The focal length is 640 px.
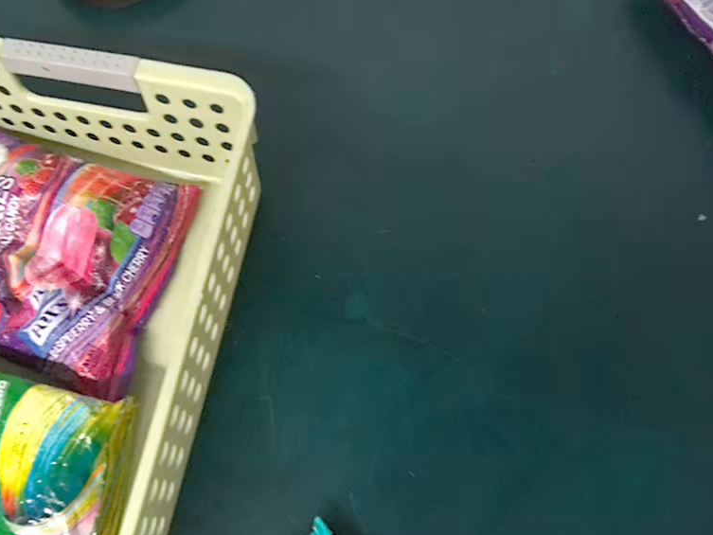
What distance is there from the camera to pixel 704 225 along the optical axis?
0.375 meters

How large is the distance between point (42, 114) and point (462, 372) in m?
0.271

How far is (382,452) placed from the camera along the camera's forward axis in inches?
12.92

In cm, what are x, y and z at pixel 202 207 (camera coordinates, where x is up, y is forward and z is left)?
(3.3, 36.4, 9.2)

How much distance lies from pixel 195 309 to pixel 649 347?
0.228 m

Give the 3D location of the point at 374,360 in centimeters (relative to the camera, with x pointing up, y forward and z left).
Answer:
(-4.5, 34.4, -0.7)

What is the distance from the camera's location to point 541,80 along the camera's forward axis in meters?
0.407

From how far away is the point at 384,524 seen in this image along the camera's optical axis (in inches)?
12.47

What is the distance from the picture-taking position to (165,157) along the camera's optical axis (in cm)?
35.8

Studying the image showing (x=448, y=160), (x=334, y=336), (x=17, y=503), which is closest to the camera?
(x=17, y=503)

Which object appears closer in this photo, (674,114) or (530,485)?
(530,485)

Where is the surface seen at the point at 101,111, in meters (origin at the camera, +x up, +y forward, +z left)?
(0.082, 0.333, 0.142)

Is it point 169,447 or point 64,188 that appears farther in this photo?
point 64,188

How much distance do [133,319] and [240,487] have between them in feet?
0.324

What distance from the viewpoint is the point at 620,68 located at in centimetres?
41.0

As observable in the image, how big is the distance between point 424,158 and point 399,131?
23mm

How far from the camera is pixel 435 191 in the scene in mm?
379

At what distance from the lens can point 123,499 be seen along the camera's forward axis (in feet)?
1.002

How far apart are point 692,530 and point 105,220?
0.312 metres

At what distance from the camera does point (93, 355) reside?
306 mm

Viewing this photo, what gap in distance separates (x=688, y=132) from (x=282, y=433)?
27.4 cm

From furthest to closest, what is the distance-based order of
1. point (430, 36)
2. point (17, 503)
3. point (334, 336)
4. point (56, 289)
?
point (430, 36)
point (334, 336)
point (56, 289)
point (17, 503)

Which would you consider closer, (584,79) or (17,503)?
(17,503)
